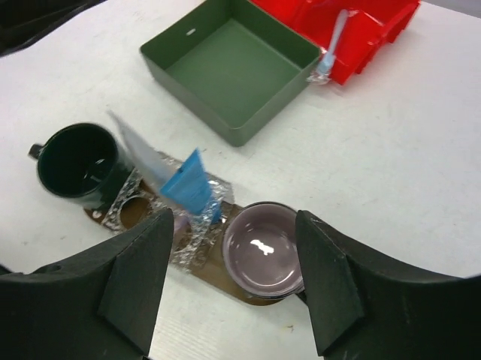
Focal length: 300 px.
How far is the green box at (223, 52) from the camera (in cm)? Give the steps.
Actual size ≈ 20.9 cm
Edges: (184, 17), (284, 105)
Size in the image = √((284 − 184)² + (105 − 17)²) = 133 px
Depth = focal length × actual size / size in the image = 300 × 20.9 / 133 = 47.1 cm
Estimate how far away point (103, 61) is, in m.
0.503
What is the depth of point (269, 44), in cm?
49.5
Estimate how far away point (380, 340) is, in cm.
6.5
